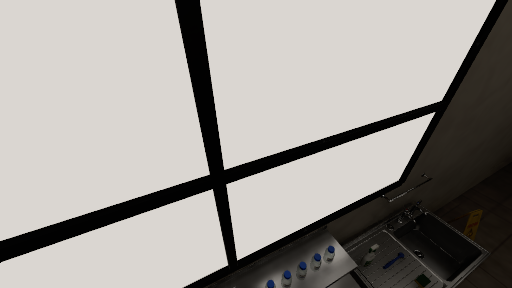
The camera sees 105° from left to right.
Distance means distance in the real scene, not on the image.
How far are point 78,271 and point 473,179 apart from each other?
192.19 inches

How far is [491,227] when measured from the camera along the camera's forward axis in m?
2.92

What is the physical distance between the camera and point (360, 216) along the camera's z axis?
1.73 metres

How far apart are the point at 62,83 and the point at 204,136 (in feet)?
1.10

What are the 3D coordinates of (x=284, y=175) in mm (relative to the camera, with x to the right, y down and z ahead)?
(135, 149, 933)

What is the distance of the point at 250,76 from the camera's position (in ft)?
1.99

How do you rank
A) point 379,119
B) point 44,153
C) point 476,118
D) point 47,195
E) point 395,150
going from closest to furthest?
1. point 44,153
2. point 47,195
3. point 379,119
4. point 395,150
5. point 476,118

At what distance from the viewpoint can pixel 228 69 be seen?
0.57m

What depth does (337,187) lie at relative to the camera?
123.3 centimetres

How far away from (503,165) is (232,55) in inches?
235.76

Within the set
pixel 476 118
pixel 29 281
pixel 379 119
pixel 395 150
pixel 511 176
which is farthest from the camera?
pixel 511 176

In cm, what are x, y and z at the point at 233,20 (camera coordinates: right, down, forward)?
(-5.8, -31.7, 50.8)

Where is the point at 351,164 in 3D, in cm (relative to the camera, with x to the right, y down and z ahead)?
(56.2, 12.1, 116.3)

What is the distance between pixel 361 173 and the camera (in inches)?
50.45

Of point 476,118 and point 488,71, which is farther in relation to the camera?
point 476,118

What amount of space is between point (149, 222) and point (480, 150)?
358.9 centimetres

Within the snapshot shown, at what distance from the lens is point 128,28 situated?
0.43 metres

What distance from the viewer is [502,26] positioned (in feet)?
3.75

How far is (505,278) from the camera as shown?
2.38 m

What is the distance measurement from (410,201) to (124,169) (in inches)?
107.23

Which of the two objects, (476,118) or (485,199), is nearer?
(476,118)

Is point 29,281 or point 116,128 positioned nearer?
point 116,128

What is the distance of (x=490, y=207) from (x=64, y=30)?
5.20 metres
